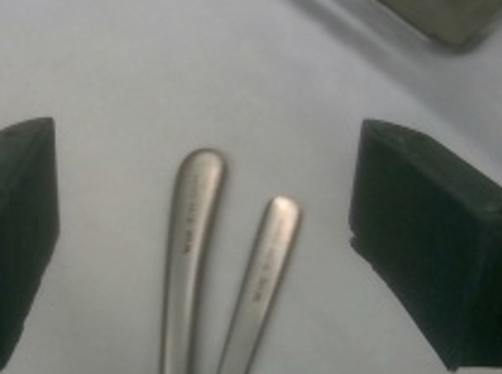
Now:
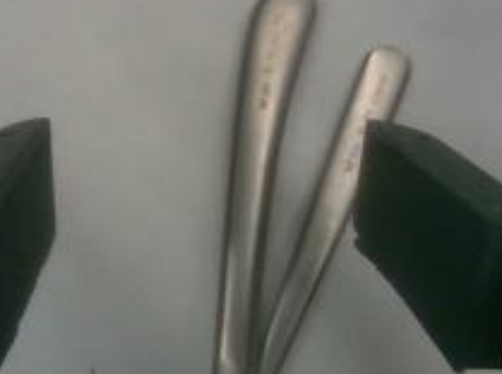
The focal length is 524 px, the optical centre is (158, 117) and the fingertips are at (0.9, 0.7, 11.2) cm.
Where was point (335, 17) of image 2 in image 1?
[241, 175]
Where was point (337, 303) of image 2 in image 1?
out of view
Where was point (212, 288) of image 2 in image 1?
out of view
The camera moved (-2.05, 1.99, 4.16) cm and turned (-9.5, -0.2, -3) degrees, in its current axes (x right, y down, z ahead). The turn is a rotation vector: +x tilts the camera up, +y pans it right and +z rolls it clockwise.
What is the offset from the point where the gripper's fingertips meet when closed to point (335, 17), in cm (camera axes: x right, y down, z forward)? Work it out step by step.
Match in image 1: (241, 175)
Lens distortion: small
Corrected for the turn = (241, 175) rotated by (9.5, 0.2, 3) degrees = (242, 92)
Shift in x = 242 − 335 = -93 px
Pixels from centre = 242 − 158 = 84 px
Depth = (focal length × move right − pixels from centre × move ahead) ÷ shift = (524 × (-2.05) − 84 × 4.16) ÷ (-93) = (-1074.2 − 349.44) ÷ (-93) = -1423.64 ÷ (-93) = 15.3 cm
Right of the camera = (x − centre x) × depth ÷ focal length = (335 − 158) × 15.3 ÷ 524 = 5.2 cm
Down from the camera = (y − centre y) × depth ÷ focal length = (17 − 117) × 15.3 ÷ 524 = -2.9 cm
From the fingertips = (right, down, depth) − fingertips = (5.2, -2.9, 15.3) − (0.9, 0.7, 11.2) = (4.3, -3.6, 4.1) cm
Between the fingers? no
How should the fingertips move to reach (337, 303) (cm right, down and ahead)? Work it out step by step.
Match in image 1: out of view, so can't triangulate
Estimated depth ≈ 14.1 cm
Right of the camera = (x − centre x) × depth ÷ focal length = (337 − 158) × 14.1 ÷ 524 = 4.8 cm
Down from the camera = (y − centre y) × depth ÷ focal length = (303 − 117) × 14.1 ÷ 524 = 5.0 cm
From the fingertips = (right, down, depth) − fingertips = (4.8, 5.0, 14.1) − (0.9, 0.7, 11.2) = (3.9, 4.3, 2.9) cm
Between the fingers? no
